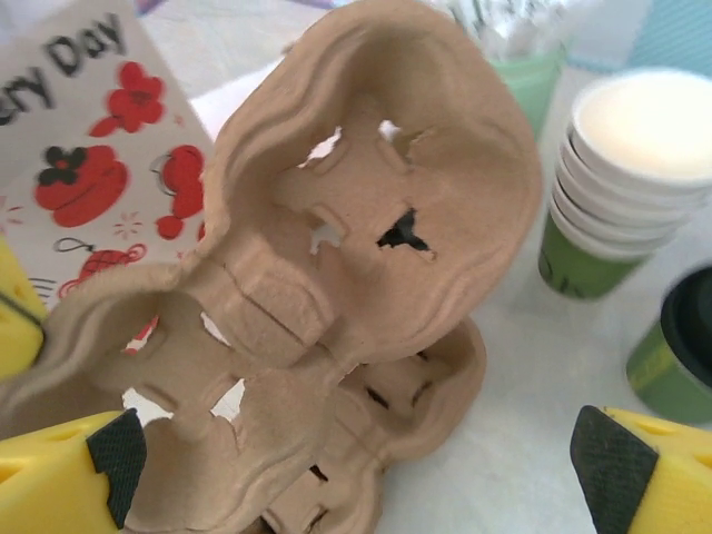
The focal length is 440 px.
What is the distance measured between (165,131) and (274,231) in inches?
7.37

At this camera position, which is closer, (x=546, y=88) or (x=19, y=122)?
(x=19, y=122)

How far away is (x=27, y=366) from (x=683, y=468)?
0.160 meters

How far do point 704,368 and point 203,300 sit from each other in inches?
10.10

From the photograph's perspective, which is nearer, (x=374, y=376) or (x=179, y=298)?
(x=179, y=298)

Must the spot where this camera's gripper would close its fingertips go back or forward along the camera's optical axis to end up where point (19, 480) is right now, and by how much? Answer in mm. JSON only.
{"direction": "back", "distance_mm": 29}

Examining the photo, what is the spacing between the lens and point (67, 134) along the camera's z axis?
9.75 inches

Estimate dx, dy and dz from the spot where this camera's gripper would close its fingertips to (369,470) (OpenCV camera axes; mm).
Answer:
(10, 82, 159)

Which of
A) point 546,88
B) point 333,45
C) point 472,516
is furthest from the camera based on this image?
point 546,88

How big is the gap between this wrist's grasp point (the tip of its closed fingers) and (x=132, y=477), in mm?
48

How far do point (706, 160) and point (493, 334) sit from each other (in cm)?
19.5

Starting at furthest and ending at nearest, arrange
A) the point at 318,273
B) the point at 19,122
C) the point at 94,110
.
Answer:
the point at 94,110, the point at 19,122, the point at 318,273

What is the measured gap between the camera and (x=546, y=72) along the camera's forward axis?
318 millimetres

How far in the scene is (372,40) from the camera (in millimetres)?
134

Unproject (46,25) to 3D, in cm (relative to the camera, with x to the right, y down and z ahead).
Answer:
(-15.5, -12.4, 22.0)

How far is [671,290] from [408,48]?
8.96 inches

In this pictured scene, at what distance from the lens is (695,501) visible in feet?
0.202

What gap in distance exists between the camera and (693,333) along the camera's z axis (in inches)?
9.28

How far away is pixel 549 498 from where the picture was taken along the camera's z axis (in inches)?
11.97

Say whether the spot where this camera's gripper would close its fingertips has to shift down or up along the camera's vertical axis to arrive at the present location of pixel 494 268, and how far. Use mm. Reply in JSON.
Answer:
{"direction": "up", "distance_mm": 35}

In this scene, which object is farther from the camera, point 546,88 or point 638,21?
point 638,21

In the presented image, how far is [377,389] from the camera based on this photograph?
0.313 metres

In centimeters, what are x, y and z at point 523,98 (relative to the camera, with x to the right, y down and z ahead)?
(13.2, -13.0, 33.2)

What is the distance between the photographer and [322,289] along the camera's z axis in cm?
14.8

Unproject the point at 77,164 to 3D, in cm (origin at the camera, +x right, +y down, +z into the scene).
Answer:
(-16.4, -6.2, 25.9)

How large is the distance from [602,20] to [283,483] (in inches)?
22.92

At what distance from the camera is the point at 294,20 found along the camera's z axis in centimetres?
67.1
